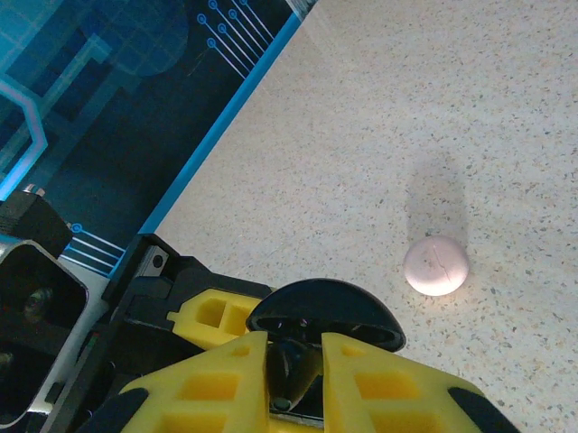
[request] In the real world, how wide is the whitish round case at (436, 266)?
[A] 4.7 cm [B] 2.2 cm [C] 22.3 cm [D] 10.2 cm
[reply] A
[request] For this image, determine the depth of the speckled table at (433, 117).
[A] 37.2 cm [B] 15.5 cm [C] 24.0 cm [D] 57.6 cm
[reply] A
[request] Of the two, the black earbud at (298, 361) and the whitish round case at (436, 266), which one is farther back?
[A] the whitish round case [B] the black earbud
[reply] A
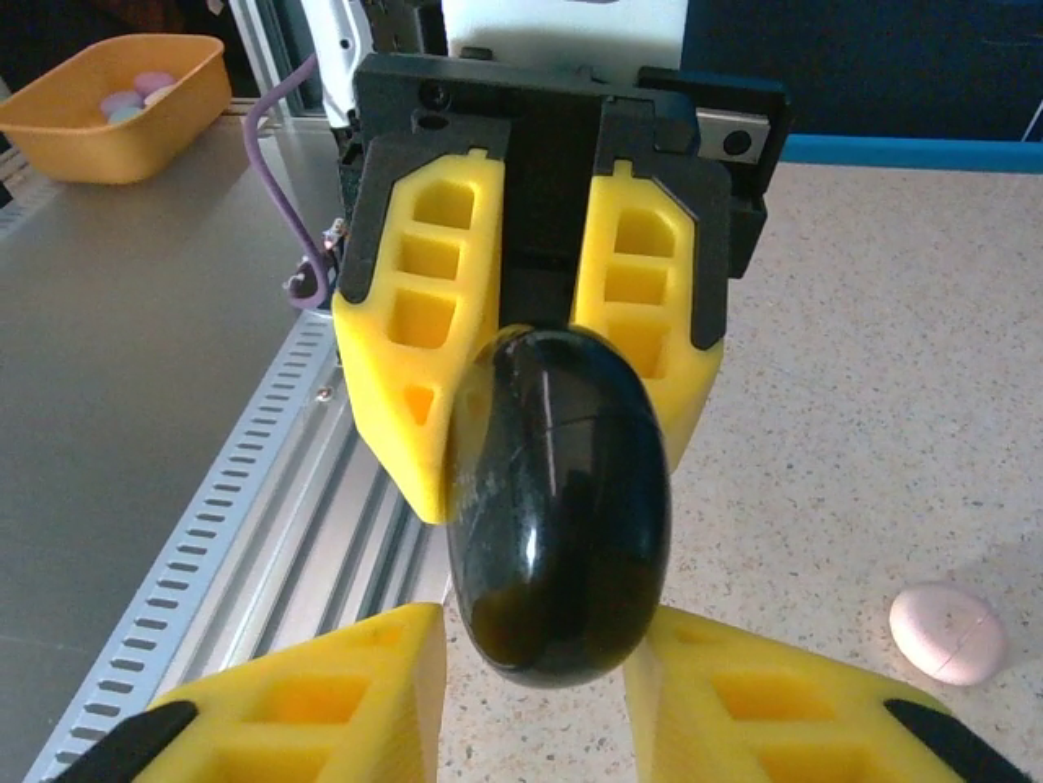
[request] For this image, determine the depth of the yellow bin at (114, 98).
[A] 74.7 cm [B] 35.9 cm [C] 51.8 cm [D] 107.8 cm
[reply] A
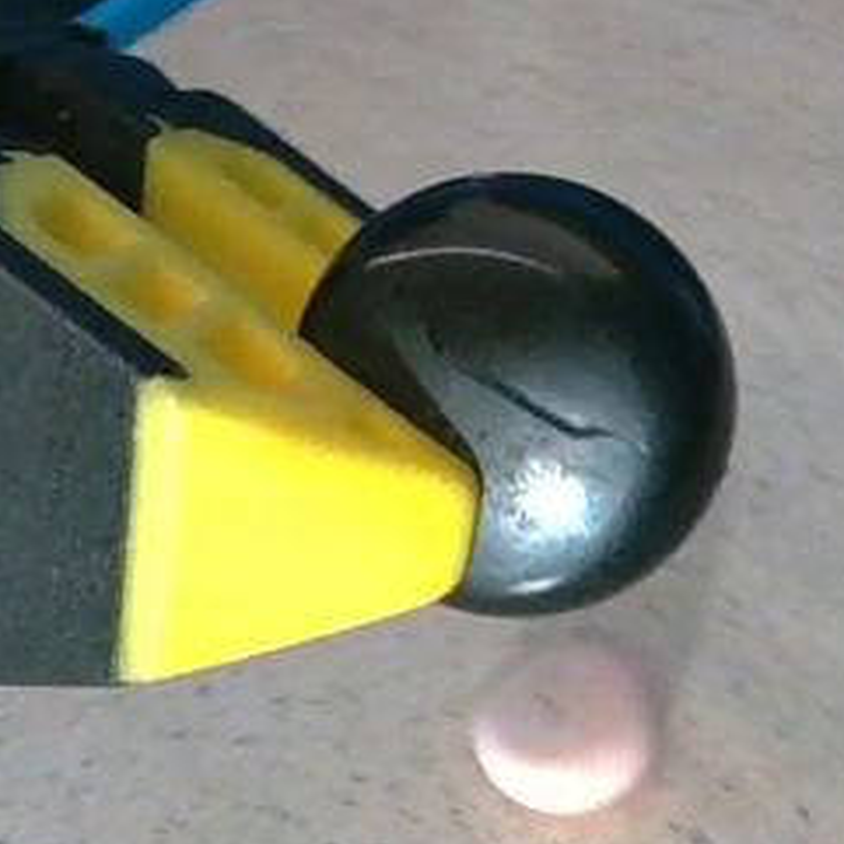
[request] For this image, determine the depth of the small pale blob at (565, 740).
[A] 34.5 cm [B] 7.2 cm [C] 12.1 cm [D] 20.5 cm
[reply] A
